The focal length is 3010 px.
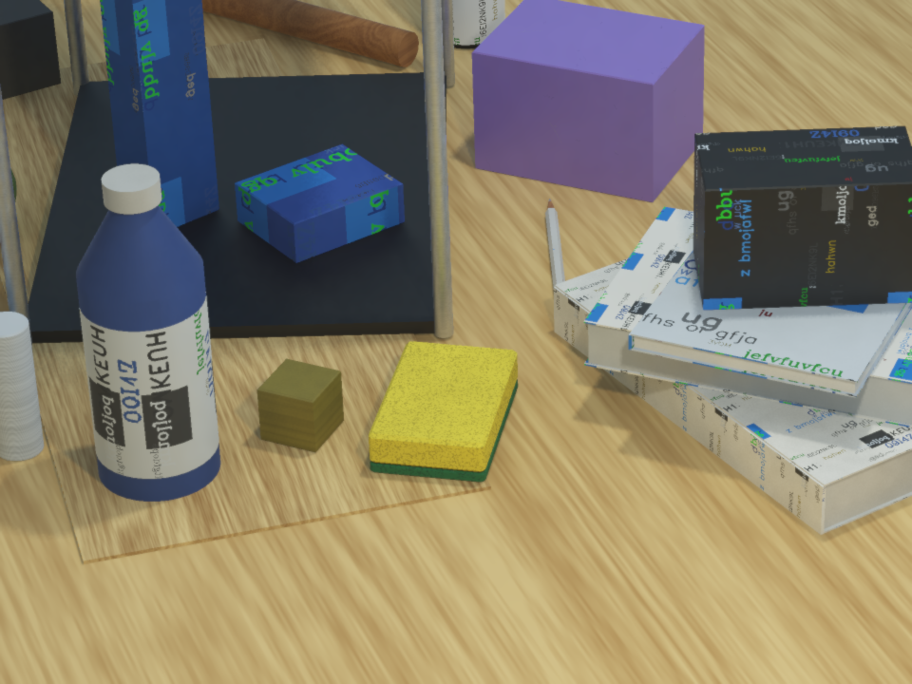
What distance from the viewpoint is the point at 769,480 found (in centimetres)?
160.1

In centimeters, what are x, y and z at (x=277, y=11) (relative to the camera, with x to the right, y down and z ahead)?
(-12.3, -22.9, 208.2)

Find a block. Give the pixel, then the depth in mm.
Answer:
(300,405), 1635 mm

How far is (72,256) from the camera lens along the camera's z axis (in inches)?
71.82

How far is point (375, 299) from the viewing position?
177.0cm

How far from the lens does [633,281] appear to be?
66.20 inches

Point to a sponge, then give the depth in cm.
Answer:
(444, 411), 163.5 cm

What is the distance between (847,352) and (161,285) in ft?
1.194

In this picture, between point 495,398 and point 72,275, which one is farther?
point 72,275

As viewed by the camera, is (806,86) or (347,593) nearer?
(347,593)

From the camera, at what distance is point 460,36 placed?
81.13 inches

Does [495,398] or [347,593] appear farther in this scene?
[495,398]

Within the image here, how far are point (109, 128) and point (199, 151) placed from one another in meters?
0.147

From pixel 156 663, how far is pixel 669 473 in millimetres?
307

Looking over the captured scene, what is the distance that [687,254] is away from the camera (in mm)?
1705

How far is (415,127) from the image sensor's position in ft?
6.402

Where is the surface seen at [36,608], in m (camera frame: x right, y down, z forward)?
(-0.215, 0.137, 1.541)

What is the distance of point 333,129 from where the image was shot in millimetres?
1953

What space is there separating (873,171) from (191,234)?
1.487 feet
